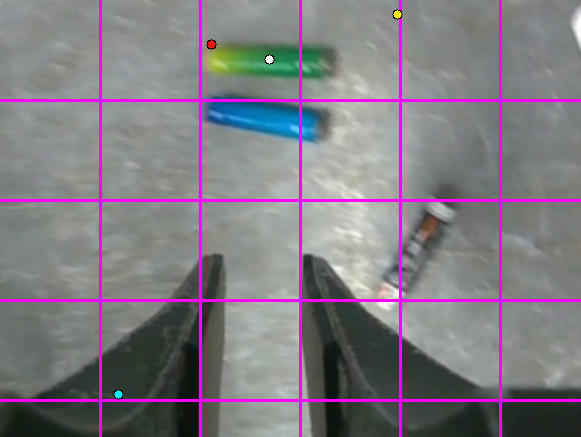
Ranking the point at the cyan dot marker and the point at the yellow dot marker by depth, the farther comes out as the point at the yellow dot marker.
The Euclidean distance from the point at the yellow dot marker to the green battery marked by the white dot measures 4.4 centimeters.
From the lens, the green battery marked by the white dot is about 22.0 centimeters away.
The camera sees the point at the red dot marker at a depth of 23.8 centimeters.
